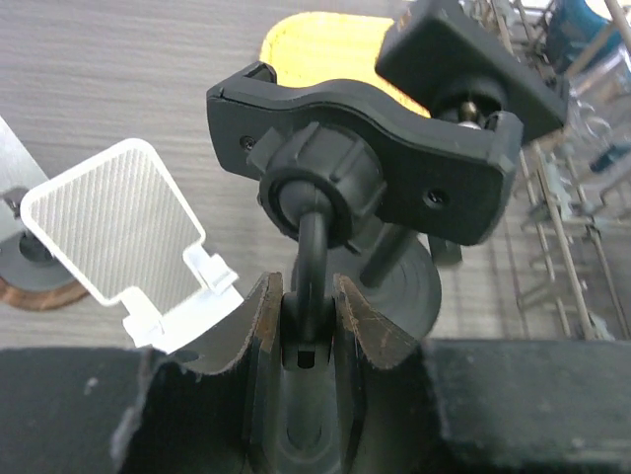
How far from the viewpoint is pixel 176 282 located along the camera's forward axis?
0.22 metres

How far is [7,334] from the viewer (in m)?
0.26

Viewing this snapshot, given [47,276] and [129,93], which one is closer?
[47,276]

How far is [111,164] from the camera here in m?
0.18

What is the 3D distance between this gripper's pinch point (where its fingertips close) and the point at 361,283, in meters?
0.13

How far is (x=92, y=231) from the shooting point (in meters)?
0.19

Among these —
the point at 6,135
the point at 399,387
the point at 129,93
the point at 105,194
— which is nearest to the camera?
the point at 399,387

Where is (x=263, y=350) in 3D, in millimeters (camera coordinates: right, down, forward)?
(-12, 24, 85)

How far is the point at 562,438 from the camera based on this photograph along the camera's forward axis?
3.0cm

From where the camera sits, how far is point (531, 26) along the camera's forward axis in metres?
0.36

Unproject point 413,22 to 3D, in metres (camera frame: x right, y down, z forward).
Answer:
(0.033, -0.075, 0.132)

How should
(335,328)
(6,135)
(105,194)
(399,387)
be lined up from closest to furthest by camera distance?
(399,387) < (335,328) < (105,194) < (6,135)

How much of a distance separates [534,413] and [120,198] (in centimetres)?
19.7

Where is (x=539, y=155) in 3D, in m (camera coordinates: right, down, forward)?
(0.148, -0.055, 0.255)

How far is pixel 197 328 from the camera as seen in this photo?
26.2 centimetres

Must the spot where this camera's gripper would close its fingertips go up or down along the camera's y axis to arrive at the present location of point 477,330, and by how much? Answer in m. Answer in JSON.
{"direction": "down", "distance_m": 0.049}

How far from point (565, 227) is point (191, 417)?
1.063 feet

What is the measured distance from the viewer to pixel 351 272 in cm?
27.1

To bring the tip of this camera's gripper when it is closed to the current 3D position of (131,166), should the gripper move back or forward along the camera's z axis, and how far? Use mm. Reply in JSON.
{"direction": "forward", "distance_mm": 39}

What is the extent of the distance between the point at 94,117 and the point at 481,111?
1.078ft

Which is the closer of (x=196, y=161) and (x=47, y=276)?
(x=47, y=276)

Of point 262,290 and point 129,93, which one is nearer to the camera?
point 262,290

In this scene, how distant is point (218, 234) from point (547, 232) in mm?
271

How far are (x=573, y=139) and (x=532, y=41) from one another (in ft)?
0.42

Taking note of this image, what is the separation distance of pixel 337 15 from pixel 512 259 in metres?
0.28

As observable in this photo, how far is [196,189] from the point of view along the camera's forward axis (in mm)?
316

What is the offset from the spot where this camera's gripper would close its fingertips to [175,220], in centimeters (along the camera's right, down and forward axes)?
(-7.3, -2.8, 5.9)
